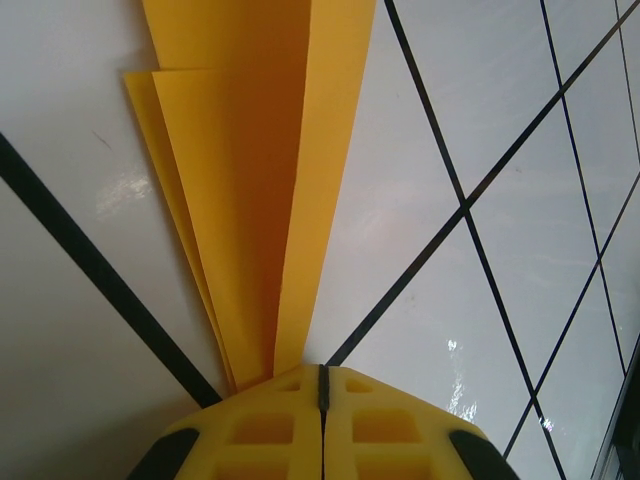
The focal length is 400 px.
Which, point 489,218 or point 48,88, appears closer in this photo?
point 48,88

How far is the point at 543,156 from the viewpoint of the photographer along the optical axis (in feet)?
0.571

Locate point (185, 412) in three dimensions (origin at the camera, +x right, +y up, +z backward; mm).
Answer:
(-26, -34, -78)

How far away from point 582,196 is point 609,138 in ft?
0.176

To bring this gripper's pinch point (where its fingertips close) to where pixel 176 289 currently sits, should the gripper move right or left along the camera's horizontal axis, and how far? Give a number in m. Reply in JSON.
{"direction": "left", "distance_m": 0.029}

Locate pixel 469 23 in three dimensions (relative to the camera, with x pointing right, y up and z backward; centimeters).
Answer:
(5.2, 7.5, -13.5)

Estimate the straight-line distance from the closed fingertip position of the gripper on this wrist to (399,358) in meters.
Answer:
0.032

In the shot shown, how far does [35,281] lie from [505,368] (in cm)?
16.0

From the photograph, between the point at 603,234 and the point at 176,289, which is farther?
the point at 603,234

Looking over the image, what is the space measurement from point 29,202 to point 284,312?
52mm

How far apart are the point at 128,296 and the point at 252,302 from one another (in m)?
0.025

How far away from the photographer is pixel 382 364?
0.369 ft

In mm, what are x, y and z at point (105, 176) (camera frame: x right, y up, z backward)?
(-37, 11, -68)

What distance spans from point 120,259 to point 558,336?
199 millimetres

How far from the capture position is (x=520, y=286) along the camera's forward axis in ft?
0.537

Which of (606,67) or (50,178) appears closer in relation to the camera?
(50,178)

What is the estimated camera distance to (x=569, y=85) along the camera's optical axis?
0.190 meters

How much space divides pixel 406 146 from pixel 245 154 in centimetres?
5.5

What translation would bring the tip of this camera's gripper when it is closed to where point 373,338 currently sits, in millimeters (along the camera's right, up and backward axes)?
(14, 8, -16)

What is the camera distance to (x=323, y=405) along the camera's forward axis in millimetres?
71

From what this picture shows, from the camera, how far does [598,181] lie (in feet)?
0.721

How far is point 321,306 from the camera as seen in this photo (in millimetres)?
98

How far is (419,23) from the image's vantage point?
11.9 cm

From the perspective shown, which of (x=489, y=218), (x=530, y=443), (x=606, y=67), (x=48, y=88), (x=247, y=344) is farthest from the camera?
(x=606, y=67)

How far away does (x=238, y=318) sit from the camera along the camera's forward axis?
0.273 feet

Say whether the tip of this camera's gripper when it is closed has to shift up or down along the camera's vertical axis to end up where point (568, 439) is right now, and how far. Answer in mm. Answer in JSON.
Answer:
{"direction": "down", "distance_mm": 68}

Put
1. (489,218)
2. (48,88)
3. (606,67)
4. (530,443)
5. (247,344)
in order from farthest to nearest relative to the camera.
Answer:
(606,67)
(530,443)
(489,218)
(247,344)
(48,88)
